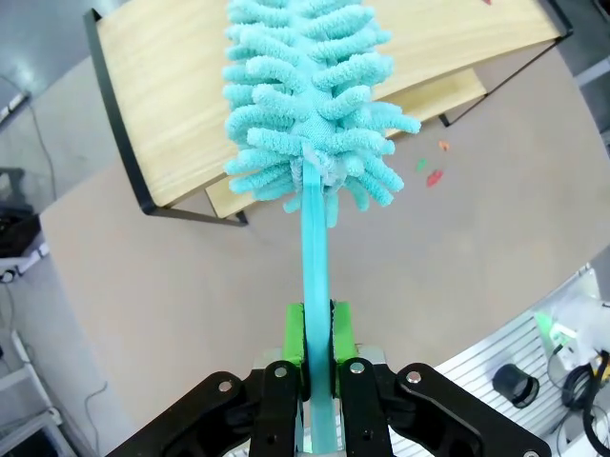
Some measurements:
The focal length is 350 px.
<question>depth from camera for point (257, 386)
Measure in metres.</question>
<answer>Roughly 0.103 m</answer>
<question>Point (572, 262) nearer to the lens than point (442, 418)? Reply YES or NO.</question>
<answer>NO</answer>
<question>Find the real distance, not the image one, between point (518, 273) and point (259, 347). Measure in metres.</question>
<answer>Roughly 0.500 m</answer>
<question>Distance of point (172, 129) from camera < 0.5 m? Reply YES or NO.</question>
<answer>YES</answer>
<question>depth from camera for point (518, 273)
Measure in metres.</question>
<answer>Roughly 0.573 m</answer>
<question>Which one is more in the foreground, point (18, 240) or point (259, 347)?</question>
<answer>Point (259, 347)</answer>
